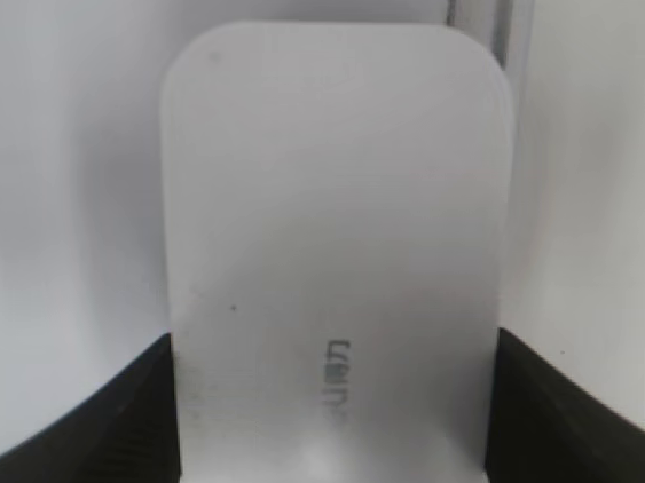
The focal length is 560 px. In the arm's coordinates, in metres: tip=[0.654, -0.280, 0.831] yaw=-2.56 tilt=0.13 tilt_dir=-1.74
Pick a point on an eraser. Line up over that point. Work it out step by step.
Eraser: pixel (336, 251)
Going straight down, the gripper lands at: (332, 369)
Gap right in the image ≈ -0.001 m
Gap up in the image ≈ 0.032 m
Image right, in the arm's axes = (cos(yaw), sin(yaw)) = (cos(-2.56), sin(-2.56)) = (-0.836, -0.549)
Image up, in the arm's axes = (-sin(yaw), cos(yaw)) = (0.549, -0.836)
Move = gap right × image right + gap up × image up = -0.001 × (-0.836, -0.549) + 0.032 × (0.549, -0.836) = (0.018, -0.026) m
New position = tip + move = (0.654, -0.280) + (0.018, -0.026) = (0.672, -0.306) m
Length of the move = √(0.018² + (-0.026)²) = 0.032 m
Lined up before the move (within 0.02 m)? 0.032 ≥ 0.02, so no
